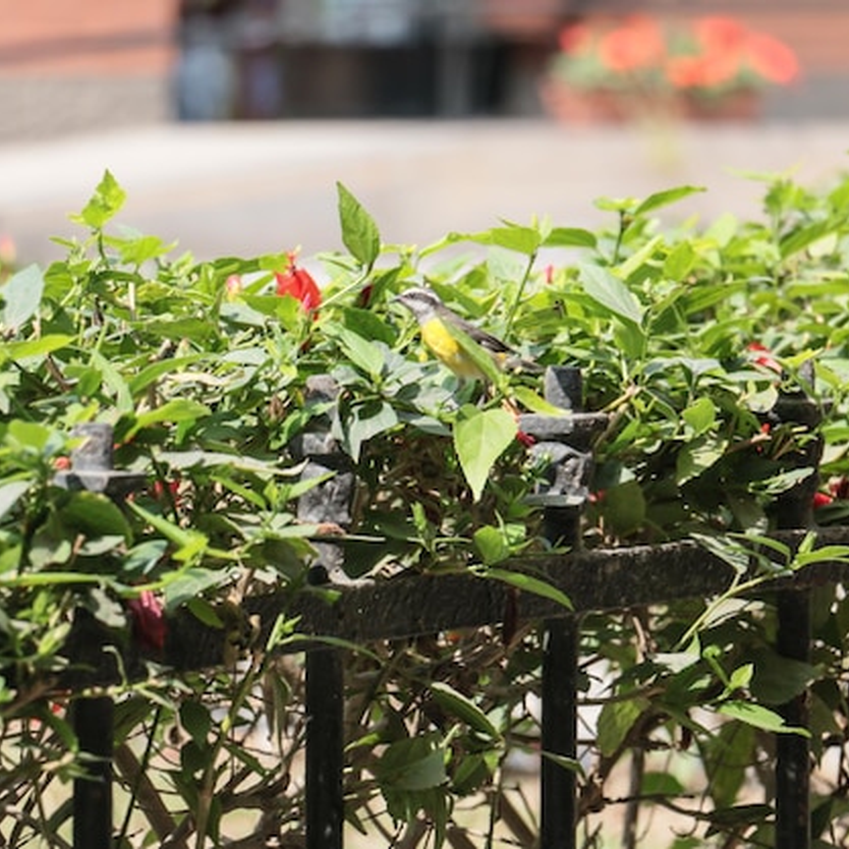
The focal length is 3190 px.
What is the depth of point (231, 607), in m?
1.687
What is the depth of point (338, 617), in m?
1.745
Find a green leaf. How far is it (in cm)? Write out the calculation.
Pixel: (648, 200)
Edges: (599, 208), (703, 190)
Apparent span = √((703 − 599)² + (208 − 190)²) = 106 px
Actual span ≈ 6.7 cm
Distance from the camera = focal length × actual span / apparent span = 3190 × 6.7 / 106 = 201.6 cm
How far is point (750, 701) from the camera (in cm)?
191.7
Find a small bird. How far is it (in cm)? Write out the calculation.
Pixel: (450, 336)
Edges: (400, 296), (534, 369)
Apparent span = √((534 − 400)² + (369 − 296)²) = 153 px
Actual span ≈ 8.8 cm
Distance from the camera = focal length × actual span / apparent span = 3190 × 8.8 / 153 = 183.5 cm
